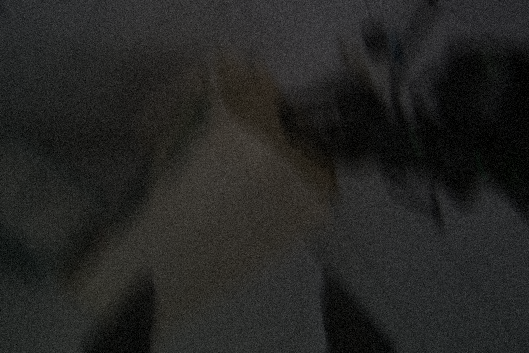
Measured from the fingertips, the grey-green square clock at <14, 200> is 10.7 inches away.
